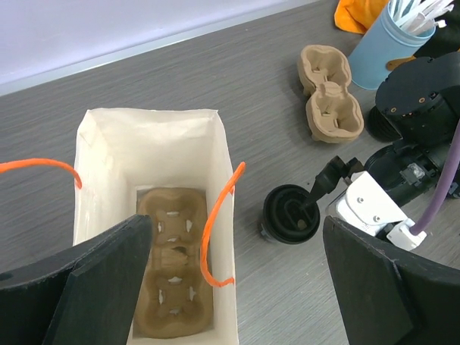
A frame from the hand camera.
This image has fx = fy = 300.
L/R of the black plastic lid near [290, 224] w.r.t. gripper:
right
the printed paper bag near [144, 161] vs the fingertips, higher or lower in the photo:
higher
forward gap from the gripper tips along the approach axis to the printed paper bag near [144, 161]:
16.4cm
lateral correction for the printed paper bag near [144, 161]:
11.2cm to the left
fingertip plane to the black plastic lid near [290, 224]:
14.5cm
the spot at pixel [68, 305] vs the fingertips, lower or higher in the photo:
lower
